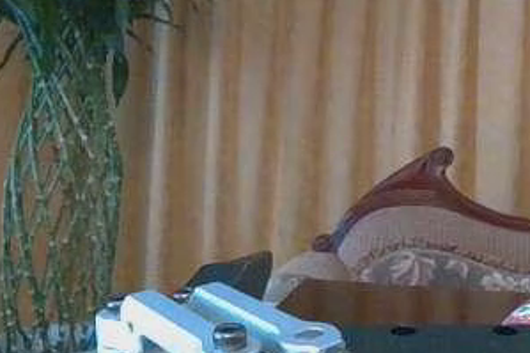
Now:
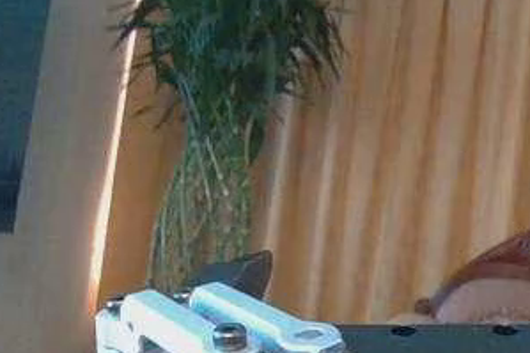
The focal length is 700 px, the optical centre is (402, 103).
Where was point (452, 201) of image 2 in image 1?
[353, 126]
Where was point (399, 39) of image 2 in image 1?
out of view
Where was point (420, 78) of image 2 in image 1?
out of view
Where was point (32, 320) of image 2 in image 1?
out of view
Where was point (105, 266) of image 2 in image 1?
out of view
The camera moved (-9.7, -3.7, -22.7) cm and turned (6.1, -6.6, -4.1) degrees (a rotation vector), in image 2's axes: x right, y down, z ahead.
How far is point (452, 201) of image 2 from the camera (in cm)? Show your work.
Match in image 1: (353, 126)
Lens distortion: small
With the camera's turn undone = (353, 126) rotated by (-6.1, 6.6, 4.1) degrees = (429, 200)
Disparity in x = 429 - 452 = -23 px
Pixels from centre = 429 - 402 = 27 px
Depth = (focal length × move right - pixels from centre × move ahead) / disparity = (700 × (-9.7) - 27 × (-22.7)) / (-23) = (-6790 - (-612.9)) / (-23) = -6177.1 / (-23) = 268.6 cm
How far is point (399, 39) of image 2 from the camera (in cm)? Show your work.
Match in image 1: out of view, so can't triangulate
Depth ≈ 281.9 cm
